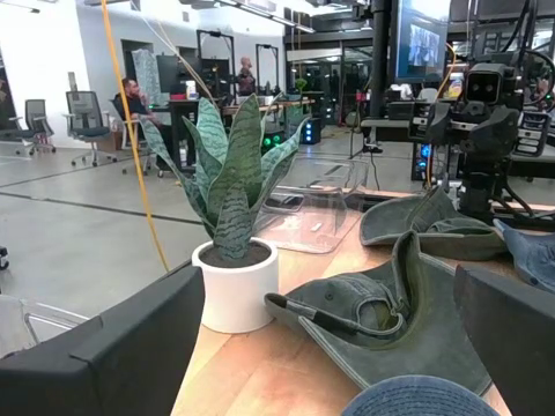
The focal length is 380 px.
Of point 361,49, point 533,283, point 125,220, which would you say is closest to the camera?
point 533,283

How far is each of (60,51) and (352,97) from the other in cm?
427.1

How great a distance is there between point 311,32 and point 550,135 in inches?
191.37

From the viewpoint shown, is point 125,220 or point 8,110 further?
point 8,110

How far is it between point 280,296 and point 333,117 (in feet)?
18.169

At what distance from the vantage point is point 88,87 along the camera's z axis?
18.598 feet

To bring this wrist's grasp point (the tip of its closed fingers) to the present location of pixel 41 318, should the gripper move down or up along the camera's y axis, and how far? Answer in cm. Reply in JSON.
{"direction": "down", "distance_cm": 6.1}

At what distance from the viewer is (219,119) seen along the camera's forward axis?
0.453 metres

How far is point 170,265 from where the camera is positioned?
2465mm

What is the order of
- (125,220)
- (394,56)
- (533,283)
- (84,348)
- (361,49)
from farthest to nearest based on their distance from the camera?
(361,49) → (125,220) → (394,56) → (533,283) → (84,348)

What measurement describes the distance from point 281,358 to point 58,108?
654.4 centimetres

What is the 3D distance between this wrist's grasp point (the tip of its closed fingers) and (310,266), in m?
0.442

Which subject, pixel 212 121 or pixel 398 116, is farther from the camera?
pixel 398 116

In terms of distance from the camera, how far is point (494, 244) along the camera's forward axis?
516mm

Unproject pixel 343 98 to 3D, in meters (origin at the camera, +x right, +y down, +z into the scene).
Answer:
(0.980, -1.605, 5.498)

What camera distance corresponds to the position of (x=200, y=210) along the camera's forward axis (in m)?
0.381

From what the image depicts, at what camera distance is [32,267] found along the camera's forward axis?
2475 millimetres

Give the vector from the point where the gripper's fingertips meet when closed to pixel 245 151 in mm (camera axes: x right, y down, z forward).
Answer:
(-42, -70, 229)

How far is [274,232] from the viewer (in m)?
0.667

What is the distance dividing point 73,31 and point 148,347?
6.565 metres

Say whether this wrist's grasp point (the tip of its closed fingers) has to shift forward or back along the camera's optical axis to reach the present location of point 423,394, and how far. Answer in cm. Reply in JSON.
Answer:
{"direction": "forward", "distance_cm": 15.1}

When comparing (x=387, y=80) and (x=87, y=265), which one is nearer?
(x=387, y=80)

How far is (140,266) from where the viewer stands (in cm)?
244.0

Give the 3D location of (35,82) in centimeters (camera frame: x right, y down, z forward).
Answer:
(-356.4, -184.7, 561.1)

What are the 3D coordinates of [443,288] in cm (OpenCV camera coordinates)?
(16.9, 8.2, 37.4)

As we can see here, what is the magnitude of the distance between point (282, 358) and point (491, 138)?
382 mm

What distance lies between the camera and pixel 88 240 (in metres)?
2.873
